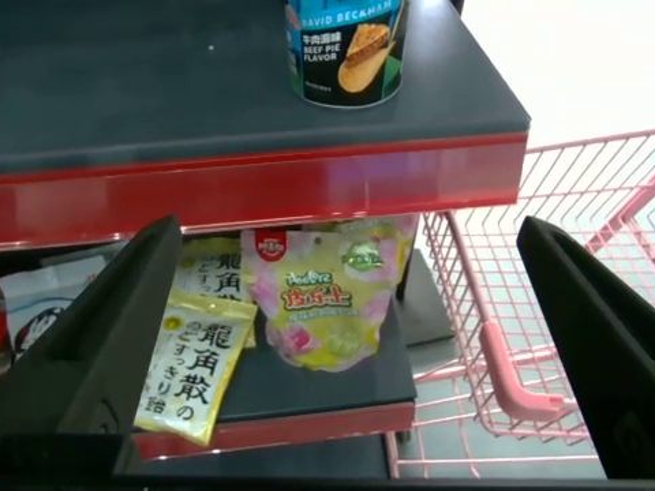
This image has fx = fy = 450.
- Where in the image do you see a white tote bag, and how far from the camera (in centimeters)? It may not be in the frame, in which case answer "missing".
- missing
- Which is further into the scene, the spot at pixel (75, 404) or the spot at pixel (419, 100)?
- the spot at pixel (419, 100)
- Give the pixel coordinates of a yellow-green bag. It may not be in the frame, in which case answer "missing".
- (321, 292)
